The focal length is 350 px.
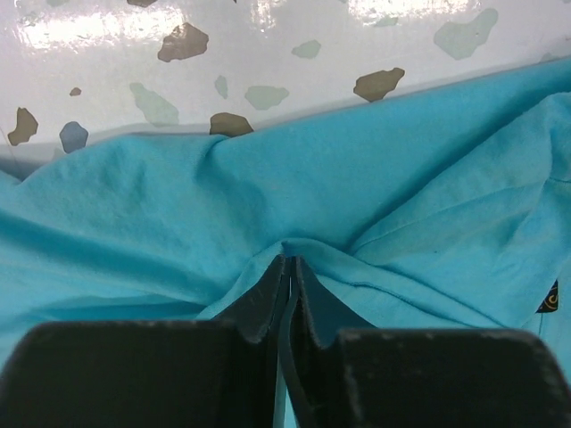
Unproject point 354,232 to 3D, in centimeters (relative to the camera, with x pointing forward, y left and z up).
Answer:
(16.2, -2.8, -0.6)

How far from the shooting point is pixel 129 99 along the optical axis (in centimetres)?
14.4

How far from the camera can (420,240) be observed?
15.0 cm

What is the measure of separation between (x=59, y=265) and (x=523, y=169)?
198mm

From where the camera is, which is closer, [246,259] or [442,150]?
[442,150]

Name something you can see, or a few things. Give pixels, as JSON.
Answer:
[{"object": "turquoise t-shirt", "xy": [290, 250]}]

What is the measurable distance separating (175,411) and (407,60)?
14.0 centimetres

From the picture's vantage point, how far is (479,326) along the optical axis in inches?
7.33

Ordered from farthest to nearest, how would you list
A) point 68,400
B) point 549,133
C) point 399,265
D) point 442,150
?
point 399,265, point 442,150, point 549,133, point 68,400

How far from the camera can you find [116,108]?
0.478 feet

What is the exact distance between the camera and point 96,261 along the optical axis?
165 mm

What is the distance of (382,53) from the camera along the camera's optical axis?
13.2 centimetres

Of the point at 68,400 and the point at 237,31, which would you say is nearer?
the point at 68,400

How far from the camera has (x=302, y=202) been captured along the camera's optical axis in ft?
0.50

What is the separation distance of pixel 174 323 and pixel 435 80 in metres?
0.14

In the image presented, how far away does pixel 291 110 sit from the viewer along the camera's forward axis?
14.3cm

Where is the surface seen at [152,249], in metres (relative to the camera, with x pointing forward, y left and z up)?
(0.167, 0.067, -0.014)

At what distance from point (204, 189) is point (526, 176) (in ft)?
0.41
